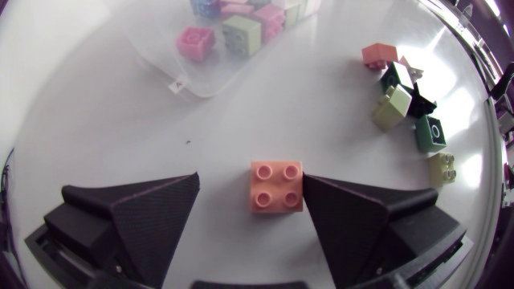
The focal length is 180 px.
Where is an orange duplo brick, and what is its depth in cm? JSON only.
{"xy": [277, 186], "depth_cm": 10.1}
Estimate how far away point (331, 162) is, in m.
0.12
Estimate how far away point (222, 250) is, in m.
0.10
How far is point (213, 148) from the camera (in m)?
0.13
